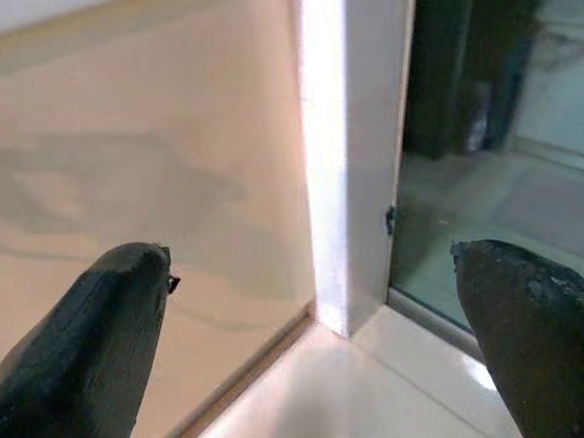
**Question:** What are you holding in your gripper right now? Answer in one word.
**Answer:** Nothing

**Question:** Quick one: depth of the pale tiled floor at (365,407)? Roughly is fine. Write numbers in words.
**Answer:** eighty centimetres

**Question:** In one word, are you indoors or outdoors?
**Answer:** Indoors

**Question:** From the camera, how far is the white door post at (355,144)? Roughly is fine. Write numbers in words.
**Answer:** sixty-three centimetres

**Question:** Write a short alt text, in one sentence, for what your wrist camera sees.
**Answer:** Two dark gripper fingers are open in front of a bright white post between a beige panel and a glass pane.

